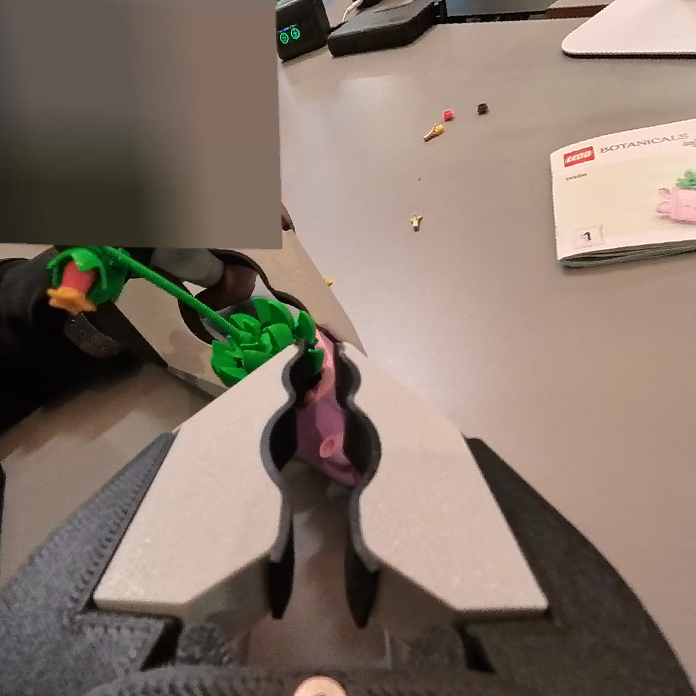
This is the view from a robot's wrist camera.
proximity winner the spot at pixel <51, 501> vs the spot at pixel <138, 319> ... spot at pixel <138, 319>
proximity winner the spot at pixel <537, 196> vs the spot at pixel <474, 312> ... spot at pixel <474, 312>
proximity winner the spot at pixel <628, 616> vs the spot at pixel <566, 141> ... spot at pixel <628, 616>
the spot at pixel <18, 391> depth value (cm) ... 31
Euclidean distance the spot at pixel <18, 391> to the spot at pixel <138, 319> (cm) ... 18
